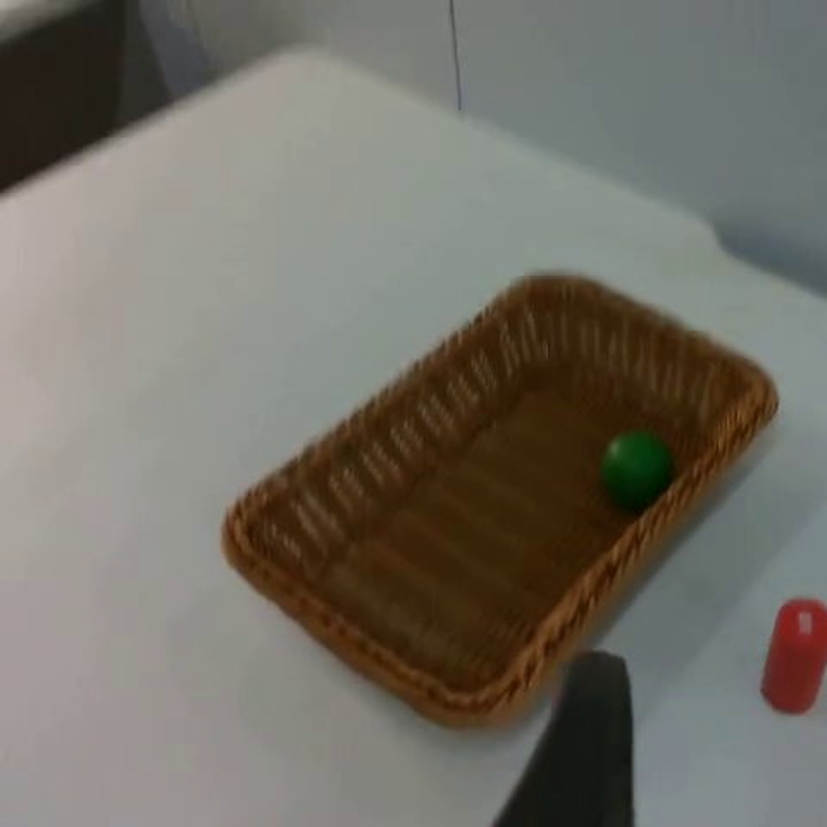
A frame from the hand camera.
### If both sat the same distance from one lamp, which of the basket at pixel [445, 541] or the red cylinder at pixel [805, 628] would cast the smaller shadow?
The red cylinder

### Centered and lined up on top of the basket at pixel [445, 541], would the red cylinder at pixel [805, 628] extend past both ends of it?
No

### From the camera's viewpoint, on which side of the red cylinder at pixel [805, 628] is the green ball at pixel [638, 466] located: right or left?
Left

### In top-left-origin pixel coordinates, is the y of the red cylinder at pixel [805, 628] minus the y of the green ball at pixel [638, 466] negative or positive?
Positive

### If you push the red cylinder at pixel [805, 628] toward the centre of the photo, on which side of it are you, right or left?
Right

### If you read the image row by row starting at the top edge, which of the green ball at pixel [638, 466] or the red cylinder at pixel [805, 628] comes up first?
The green ball

